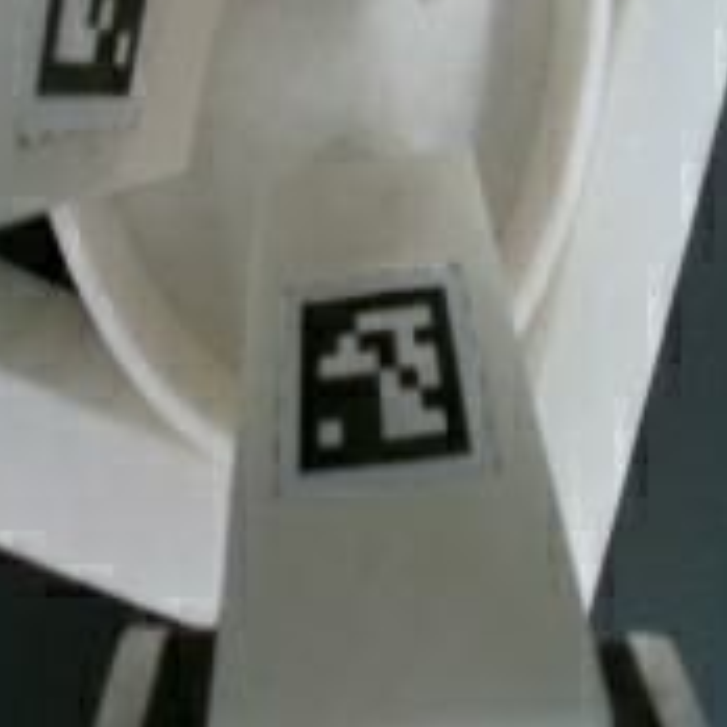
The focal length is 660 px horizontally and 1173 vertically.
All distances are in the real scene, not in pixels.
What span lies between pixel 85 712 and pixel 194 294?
7.4 centimetres

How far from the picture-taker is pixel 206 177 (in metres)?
0.135

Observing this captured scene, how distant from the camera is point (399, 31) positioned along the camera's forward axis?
0.131m

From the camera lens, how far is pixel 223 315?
138mm

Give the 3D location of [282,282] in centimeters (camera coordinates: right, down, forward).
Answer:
(-1.1, -0.6, 9.0)

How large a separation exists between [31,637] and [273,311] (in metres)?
0.111

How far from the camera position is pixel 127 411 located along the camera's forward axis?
0.124 m

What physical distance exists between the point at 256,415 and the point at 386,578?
0.070 feet

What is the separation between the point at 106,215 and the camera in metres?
0.127

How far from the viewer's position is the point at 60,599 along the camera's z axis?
6.36 inches

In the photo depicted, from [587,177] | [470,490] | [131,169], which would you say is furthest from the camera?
[587,177]

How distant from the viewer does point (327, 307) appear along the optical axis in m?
0.087

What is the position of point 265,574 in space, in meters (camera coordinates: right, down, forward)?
(-0.010, 0.012, 0.066)

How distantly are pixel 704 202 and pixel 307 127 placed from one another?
90mm

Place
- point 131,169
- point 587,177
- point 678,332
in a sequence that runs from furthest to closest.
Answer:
point 678,332 > point 587,177 > point 131,169

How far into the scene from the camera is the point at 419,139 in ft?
0.440

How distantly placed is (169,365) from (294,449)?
5.7cm

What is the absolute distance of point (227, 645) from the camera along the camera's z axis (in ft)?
0.203

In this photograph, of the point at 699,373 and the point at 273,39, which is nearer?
the point at 273,39

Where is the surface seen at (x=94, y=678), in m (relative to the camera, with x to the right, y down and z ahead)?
(-0.067, 0.044, 0.166)

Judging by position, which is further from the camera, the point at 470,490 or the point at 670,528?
the point at 670,528

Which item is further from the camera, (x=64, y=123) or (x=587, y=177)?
(x=587, y=177)

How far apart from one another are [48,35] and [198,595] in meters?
0.074
